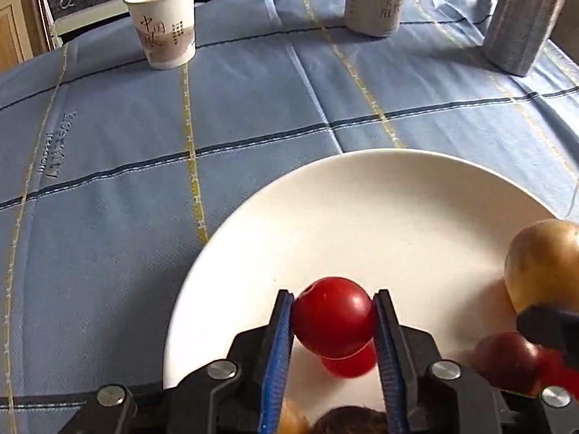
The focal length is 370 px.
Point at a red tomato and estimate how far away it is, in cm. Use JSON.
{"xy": [333, 315], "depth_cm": 10.6}
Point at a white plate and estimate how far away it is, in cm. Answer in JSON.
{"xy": [397, 201], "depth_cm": 22.9}
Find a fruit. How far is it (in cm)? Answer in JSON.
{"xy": [554, 275], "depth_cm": 11.4}
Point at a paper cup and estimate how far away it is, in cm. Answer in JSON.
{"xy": [160, 21], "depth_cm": 27.7}
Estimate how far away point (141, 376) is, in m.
0.168
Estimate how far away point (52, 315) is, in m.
0.177
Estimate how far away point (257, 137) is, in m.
0.275
